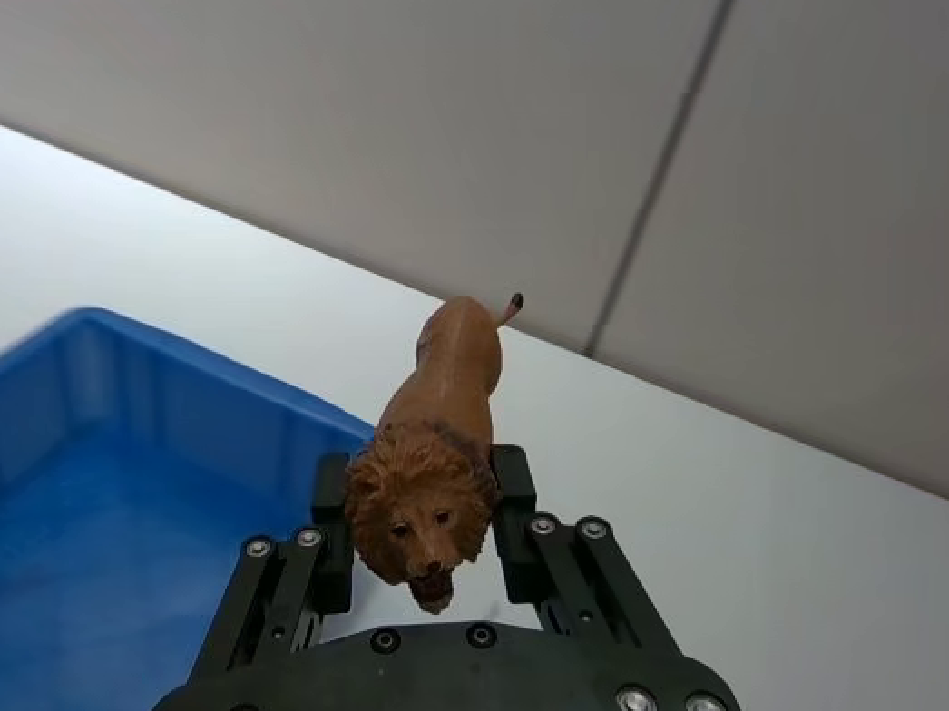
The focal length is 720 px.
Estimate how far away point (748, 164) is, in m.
0.421
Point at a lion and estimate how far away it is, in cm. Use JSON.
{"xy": [434, 438], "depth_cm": 15.8}
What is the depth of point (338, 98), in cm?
52.2
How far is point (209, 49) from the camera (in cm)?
55.0
